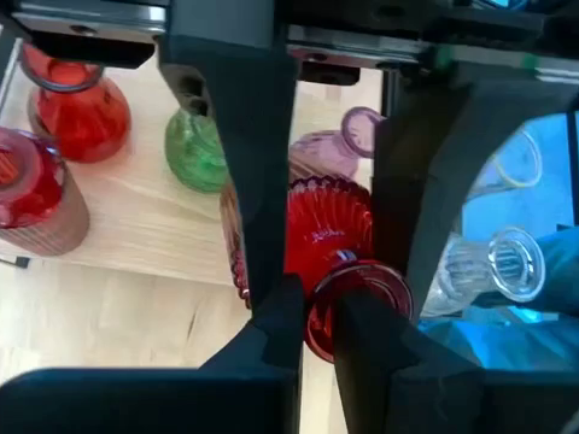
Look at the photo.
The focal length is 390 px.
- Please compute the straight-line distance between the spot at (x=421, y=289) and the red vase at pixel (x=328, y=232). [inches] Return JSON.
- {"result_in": 1.3}
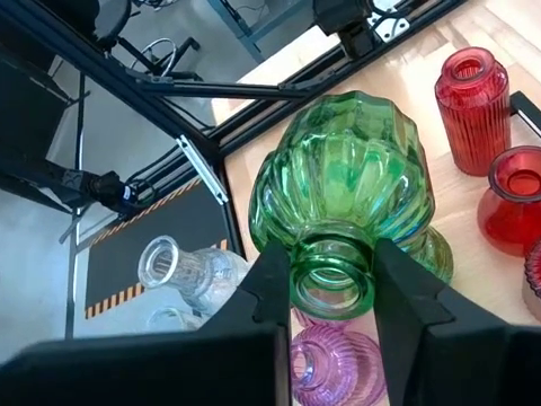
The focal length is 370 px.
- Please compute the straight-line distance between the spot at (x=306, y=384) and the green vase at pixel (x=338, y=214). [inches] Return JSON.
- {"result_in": 7.4}
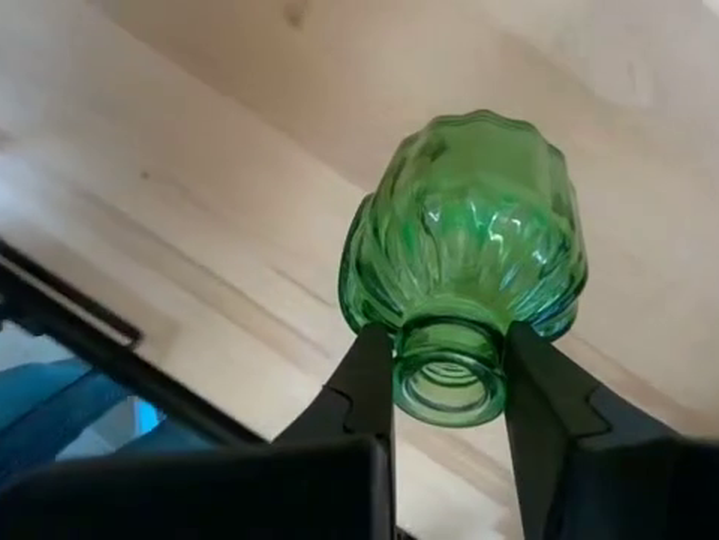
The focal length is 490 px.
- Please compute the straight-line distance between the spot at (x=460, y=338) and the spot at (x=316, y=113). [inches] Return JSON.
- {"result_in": 6.9}
